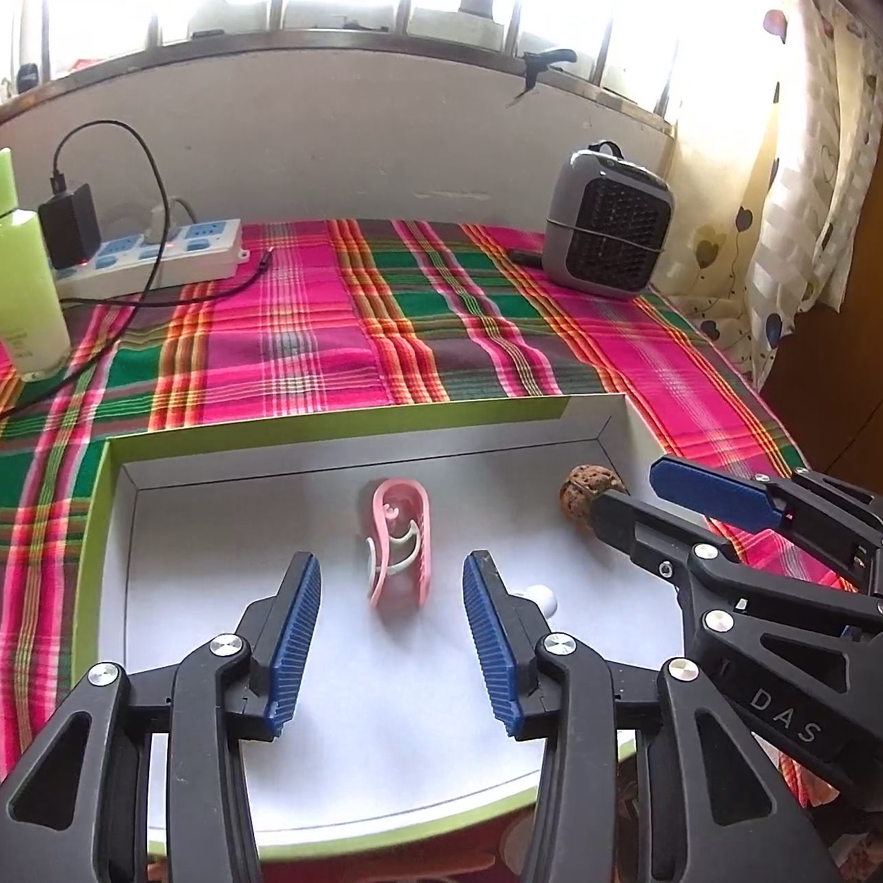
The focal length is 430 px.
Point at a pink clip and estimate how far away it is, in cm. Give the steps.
Position in the image: (400, 504)
Opposite edges: (367, 543), (429, 541)
Span in the image = √((429 − 367)² + (543 − 541)²) = 62 px
Actual span ≈ 2.3 cm
Depth = focal length × actual span / span in the image = 430 × 2.3 / 62 = 16.0 cm
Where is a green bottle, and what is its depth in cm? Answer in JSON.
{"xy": [39, 345], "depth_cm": 19.4}
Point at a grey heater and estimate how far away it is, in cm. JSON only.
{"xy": [611, 208], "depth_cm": 27.7}
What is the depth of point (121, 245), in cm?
28.3
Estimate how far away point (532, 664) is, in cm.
7.3
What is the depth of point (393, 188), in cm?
44.7
